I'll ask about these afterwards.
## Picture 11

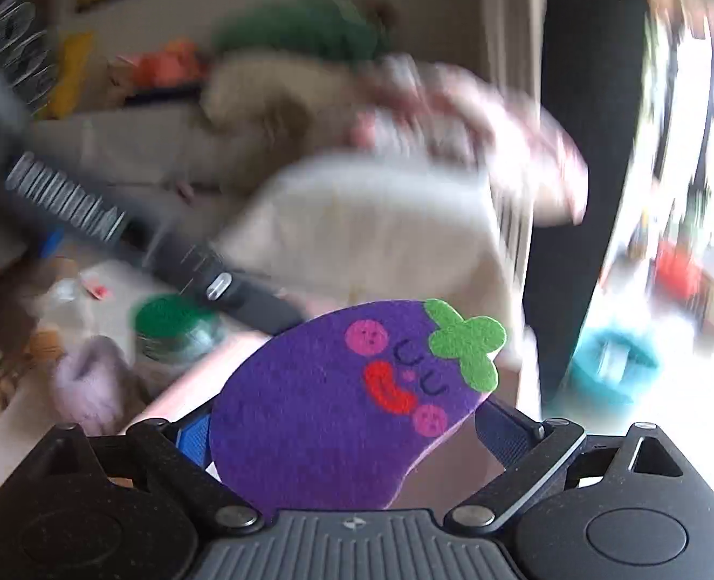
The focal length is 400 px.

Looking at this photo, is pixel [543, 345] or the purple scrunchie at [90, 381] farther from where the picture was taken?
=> pixel [543, 345]
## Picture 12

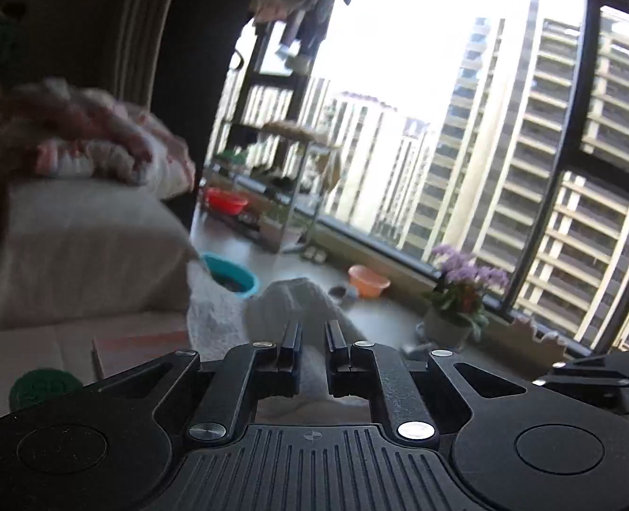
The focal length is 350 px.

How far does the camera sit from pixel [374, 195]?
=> approximately 241.3 centimeters
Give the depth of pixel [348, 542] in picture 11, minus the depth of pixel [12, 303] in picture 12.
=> -23.8 centimeters
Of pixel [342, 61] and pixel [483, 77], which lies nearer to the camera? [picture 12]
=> pixel [483, 77]
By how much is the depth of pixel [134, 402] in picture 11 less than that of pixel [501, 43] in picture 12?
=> 143.5 centimeters
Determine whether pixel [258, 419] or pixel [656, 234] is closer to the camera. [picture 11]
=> pixel [258, 419]
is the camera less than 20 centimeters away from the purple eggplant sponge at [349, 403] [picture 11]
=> yes
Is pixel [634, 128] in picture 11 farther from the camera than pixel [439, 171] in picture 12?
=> no
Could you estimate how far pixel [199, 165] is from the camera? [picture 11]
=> approximately 107.8 centimeters
